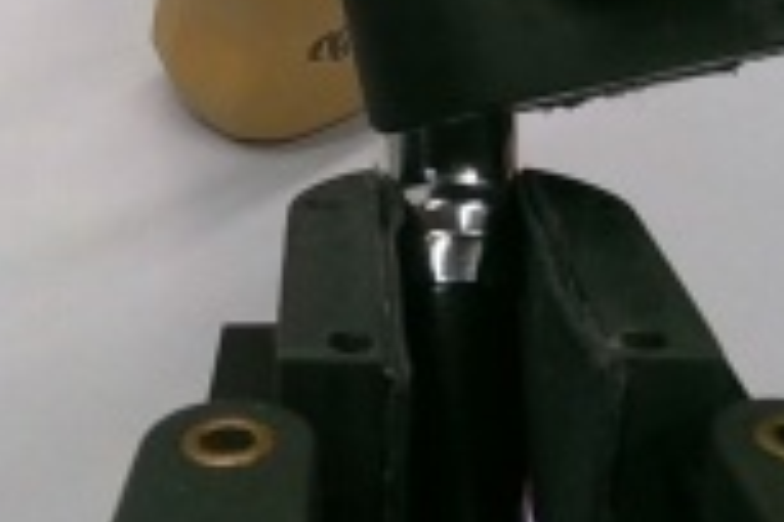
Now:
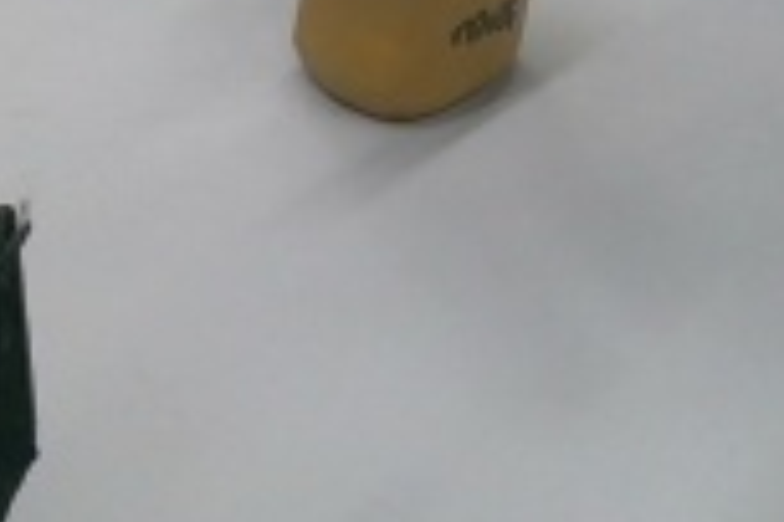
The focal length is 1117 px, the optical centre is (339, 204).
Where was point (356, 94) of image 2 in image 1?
[208, 109]
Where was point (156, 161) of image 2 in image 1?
out of view
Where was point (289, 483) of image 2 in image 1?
out of view
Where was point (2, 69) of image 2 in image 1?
out of view
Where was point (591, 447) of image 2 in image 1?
out of view
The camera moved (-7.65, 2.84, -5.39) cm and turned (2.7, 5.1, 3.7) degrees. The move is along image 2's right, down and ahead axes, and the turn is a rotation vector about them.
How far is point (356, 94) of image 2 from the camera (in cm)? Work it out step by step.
Same point in image 1: (208, 109)
Lens distortion: small
Without the rotation = (208, 109) rotated by (-2.7, -5.1, -3.7) degrees = (102, 173)
Shift in x = 102 - 356 = -254 px
Pixels from centre = 102 - 339 = -237 px
Depth = (focal length * move right - pixels from centre * move ahead) / shift = (1117 * (-7.65) - (-237) * (-5.39)) / (-254) = (-8545.05 - 1277.43) / (-254) = -9822.48 / (-254) = 38.7 cm
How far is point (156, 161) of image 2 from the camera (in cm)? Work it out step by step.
Same point in image 1: out of view, so can't triangulate
Depth by eye: about 37.3 cm
